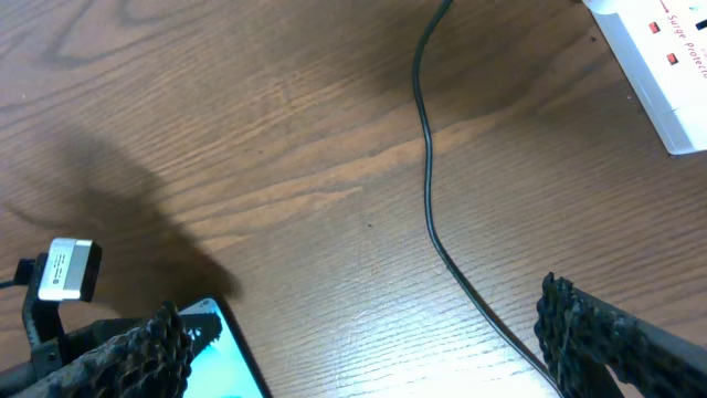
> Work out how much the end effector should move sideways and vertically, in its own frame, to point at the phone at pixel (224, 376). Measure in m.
0.107 left / 0.192 down
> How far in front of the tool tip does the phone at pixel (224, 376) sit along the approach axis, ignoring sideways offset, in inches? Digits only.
5.5
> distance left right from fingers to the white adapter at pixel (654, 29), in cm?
18.7 right
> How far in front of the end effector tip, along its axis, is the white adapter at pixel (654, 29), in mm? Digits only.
173
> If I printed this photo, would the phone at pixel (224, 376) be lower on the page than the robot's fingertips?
yes
